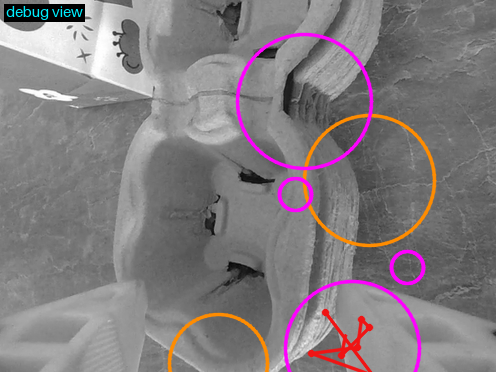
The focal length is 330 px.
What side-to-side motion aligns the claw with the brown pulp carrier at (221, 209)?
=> Left: 1.1 cm.
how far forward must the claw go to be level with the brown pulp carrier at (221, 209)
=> 7.9 cm.
